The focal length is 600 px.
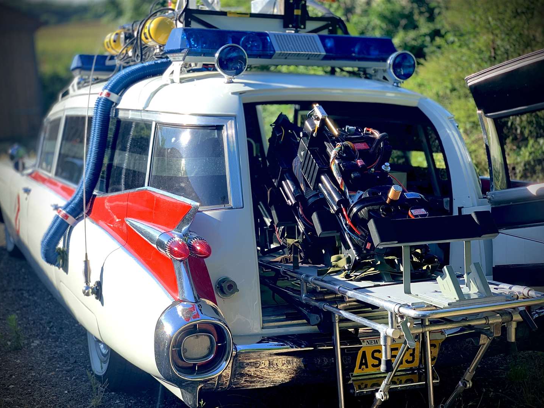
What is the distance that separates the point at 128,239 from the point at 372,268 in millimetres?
1432

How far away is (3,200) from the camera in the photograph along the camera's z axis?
23.9 ft

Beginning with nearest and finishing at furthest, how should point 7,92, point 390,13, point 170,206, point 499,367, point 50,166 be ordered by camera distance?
point 170,206, point 499,367, point 50,166, point 390,13, point 7,92

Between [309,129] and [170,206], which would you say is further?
[309,129]

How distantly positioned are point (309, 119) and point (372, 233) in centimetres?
116

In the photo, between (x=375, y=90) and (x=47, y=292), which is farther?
(x=47, y=292)

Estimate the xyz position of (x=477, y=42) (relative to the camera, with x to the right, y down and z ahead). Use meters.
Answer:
(2.73, -2.14, 7.92)

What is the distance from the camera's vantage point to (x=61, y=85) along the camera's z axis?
22.3 meters

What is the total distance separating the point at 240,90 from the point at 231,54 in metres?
0.26

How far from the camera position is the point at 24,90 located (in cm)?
2191

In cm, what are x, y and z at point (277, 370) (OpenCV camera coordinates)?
(3, 89, 318)

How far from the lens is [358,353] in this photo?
10.5 feet

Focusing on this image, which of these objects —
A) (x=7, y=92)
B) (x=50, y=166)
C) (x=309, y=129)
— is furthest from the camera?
(x=7, y=92)

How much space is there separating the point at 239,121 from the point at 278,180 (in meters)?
0.62

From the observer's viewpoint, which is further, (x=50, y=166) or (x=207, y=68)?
(x=50, y=166)

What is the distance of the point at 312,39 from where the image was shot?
4.41 metres

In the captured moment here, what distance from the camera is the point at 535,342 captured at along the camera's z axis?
11.6 feet

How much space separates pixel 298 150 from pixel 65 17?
167 ft

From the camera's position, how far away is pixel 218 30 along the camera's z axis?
4066mm

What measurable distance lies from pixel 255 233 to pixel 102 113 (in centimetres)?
160

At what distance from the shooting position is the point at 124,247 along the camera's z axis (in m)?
3.50

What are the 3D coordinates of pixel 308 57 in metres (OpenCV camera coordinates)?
(0.27, -1.08, 4.38)

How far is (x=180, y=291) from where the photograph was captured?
2939 mm
